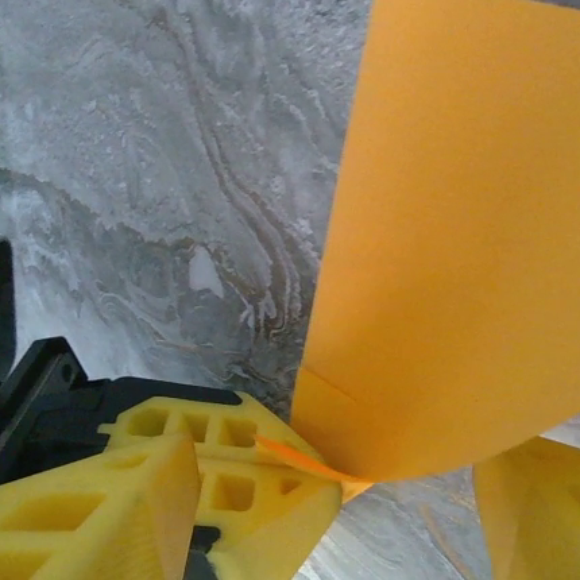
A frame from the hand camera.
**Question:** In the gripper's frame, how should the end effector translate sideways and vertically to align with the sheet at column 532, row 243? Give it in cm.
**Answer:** right 3.7, then up 3.2

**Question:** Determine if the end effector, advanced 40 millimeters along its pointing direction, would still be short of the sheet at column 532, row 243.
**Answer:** no

